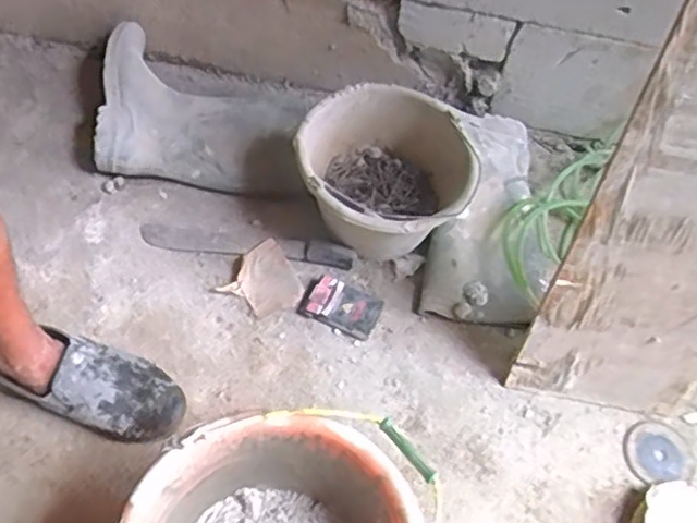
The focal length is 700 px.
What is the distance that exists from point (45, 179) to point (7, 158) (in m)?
0.075

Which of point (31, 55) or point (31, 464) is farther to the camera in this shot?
point (31, 55)

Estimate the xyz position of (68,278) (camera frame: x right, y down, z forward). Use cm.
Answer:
(-39.9, 2.4, 99.0)

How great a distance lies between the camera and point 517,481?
0.881 m

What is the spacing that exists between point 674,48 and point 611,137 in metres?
0.581

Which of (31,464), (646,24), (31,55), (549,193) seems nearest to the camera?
(31,464)

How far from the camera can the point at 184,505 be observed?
0.721 meters

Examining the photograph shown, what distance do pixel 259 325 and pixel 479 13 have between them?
555mm

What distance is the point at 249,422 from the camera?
0.706m

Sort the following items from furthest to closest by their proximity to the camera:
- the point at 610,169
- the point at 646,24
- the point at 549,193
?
the point at 549,193 > the point at 646,24 > the point at 610,169

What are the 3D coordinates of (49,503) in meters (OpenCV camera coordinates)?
(-0.354, 0.287, 0.824)

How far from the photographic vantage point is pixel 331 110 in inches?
40.71

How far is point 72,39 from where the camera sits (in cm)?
124.0

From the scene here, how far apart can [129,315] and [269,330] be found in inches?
7.70

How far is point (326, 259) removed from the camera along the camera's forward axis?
3.385 feet

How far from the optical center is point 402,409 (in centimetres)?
93.0

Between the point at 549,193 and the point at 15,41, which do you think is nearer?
the point at 549,193

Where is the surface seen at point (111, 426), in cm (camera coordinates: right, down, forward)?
(-28.8, 20.1, 84.8)

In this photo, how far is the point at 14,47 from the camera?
1234 millimetres

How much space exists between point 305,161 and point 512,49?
1.292 ft

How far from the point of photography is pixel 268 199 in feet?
3.538

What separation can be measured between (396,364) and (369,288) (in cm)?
11.9

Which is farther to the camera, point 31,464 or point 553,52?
point 553,52
